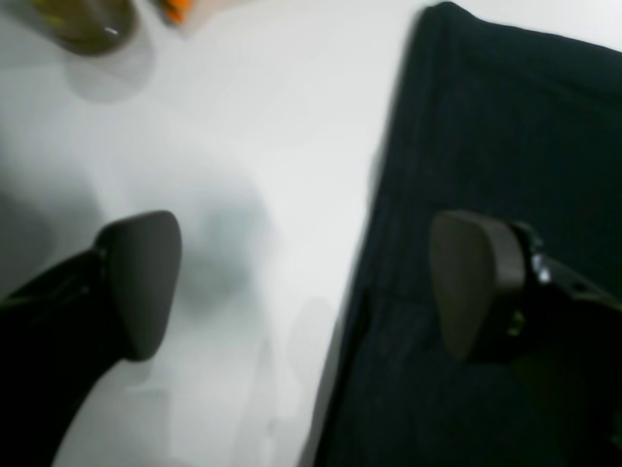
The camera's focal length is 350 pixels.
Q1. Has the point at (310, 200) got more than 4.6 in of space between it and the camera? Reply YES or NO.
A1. YES

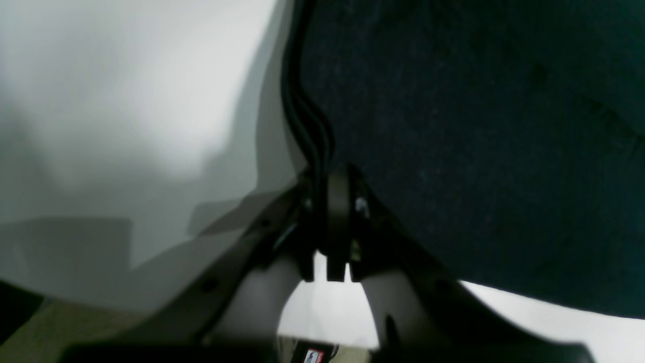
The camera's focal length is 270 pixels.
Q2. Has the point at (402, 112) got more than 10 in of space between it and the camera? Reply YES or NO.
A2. NO

